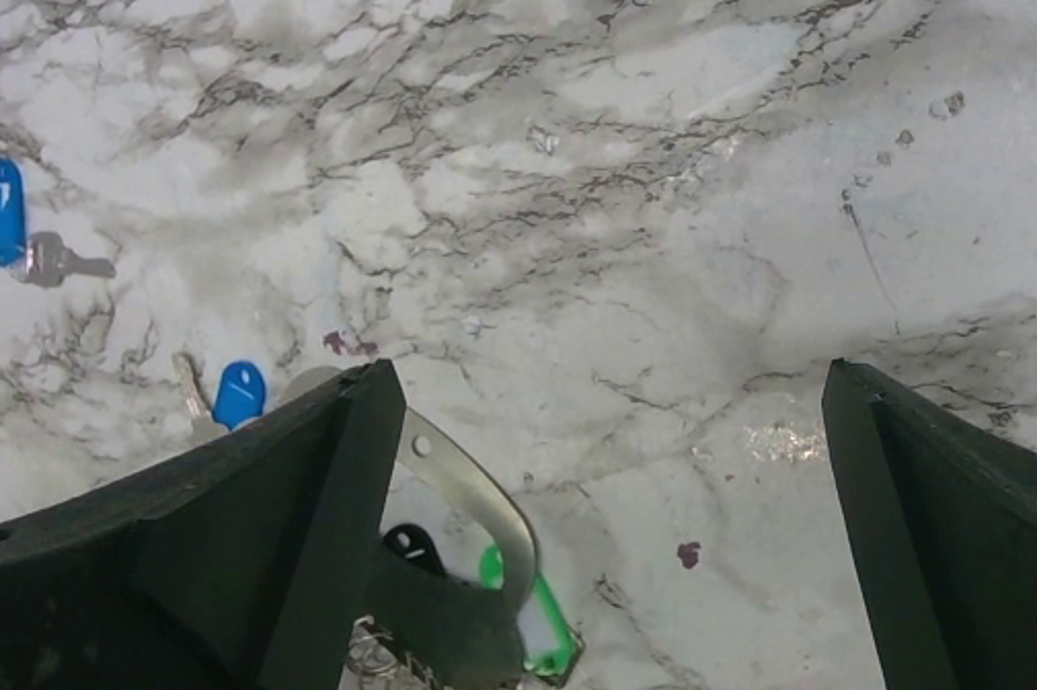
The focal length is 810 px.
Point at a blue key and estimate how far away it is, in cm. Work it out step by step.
Position in the image: (1, 187)
Edges: (1, 158), (6, 265)
Size in the image = sqrt((6 - 1)^2 + (265 - 158)^2) = 107 px
Actual size ≈ 4.8 cm
Distance = focal length * actual size / size in the image = 810 * 4.8 / 107 = 36.3 cm
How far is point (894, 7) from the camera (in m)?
0.219
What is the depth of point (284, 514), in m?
0.103
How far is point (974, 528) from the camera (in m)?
0.084
